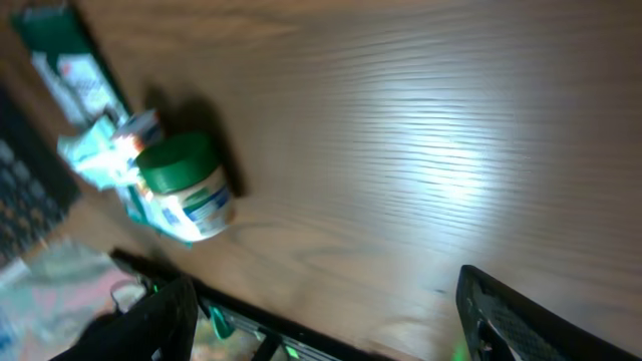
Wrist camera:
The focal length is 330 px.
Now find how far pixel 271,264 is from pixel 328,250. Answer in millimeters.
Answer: 109 millimeters
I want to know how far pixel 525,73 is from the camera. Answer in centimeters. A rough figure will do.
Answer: 15 centimeters
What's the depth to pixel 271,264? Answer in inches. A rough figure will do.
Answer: 16 inches
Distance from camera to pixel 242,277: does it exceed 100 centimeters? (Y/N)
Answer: N
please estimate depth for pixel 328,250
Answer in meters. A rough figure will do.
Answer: 0.31 meters
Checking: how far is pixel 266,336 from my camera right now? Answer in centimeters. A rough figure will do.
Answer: 50 centimeters
